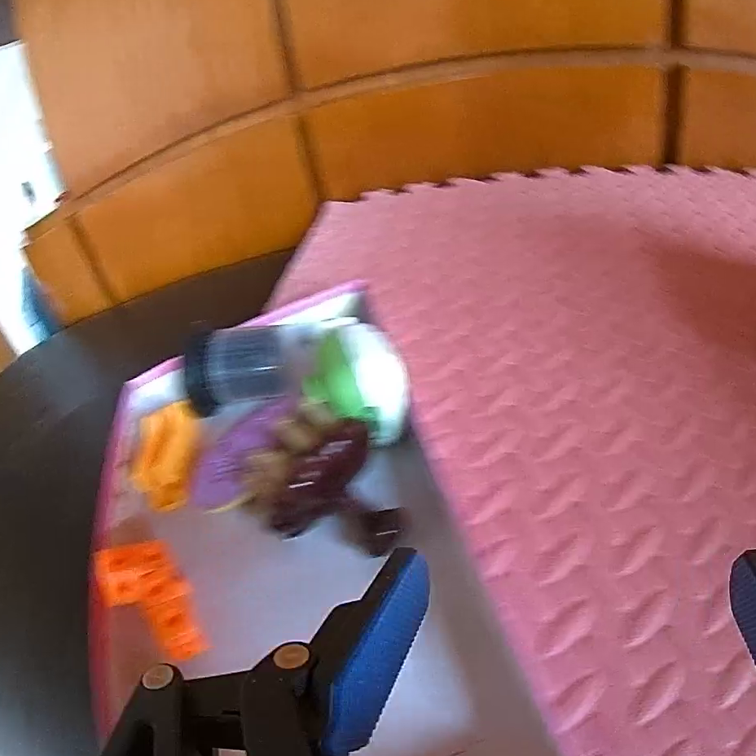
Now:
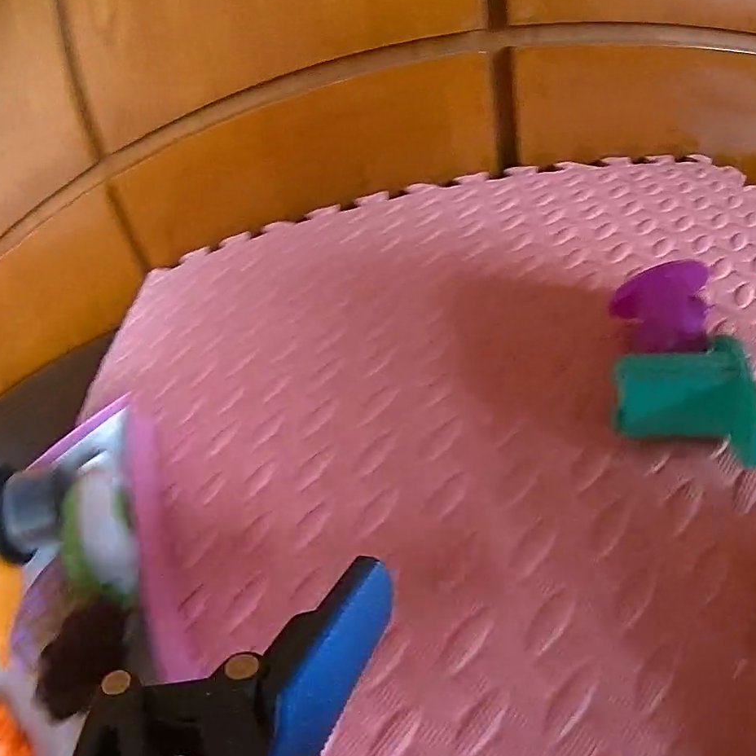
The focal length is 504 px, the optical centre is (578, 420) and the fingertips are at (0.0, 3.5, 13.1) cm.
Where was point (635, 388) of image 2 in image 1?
out of view
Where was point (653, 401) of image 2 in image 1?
out of view
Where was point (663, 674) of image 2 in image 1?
out of view
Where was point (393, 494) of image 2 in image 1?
[625, 381]
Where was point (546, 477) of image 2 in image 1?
[740, 382]
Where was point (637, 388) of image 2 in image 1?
out of view
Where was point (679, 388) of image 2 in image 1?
out of view
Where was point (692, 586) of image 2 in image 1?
out of view
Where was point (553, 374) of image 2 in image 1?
[736, 317]
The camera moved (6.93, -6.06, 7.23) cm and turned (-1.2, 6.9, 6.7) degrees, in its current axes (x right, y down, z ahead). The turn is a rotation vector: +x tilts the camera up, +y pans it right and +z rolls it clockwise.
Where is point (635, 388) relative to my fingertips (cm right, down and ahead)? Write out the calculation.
Same point in image 1: out of view, so can't triangulate
Estimated depth ≈ 20.7 cm
Right of the camera = (x - centre x) · depth / focal length = (635 - 578) · 20.7 / 504 = 2.3 cm
Down from the camera = (y - centre y) · depth / focal length = (388 - 420) · 20.7 / 504 = -1.3 cm
Offset = (right, down, depth) - fingertips = (2.3, -1.3, 20.7) - (0.0, 3.5, 13.1) = (2.3, -4.8, 7.6) cm
Would the fingertips close on that exact spot? no
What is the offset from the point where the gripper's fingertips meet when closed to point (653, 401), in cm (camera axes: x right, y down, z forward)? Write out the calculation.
Same point in image 1: out of view, so can't triangulate
Estimated depth ≈ 20.8 cm
Right of the camera = (x - centre x) · depth / focal length = (653 - 578) · 20.8 / 504 = 3.1 cm
Down from the camera = (y - centre y) · depth / focal length = (401 - 420) · 20.8 / 504 = -0.8 cm
Offset = (right, down, depth) - fingertips = (3.1, -0.8, 20.8) - (0.0, 3.5, 13.1) = (3.1, -4.3, 7.7) cm
Would the fingertips close on that exact spot? no
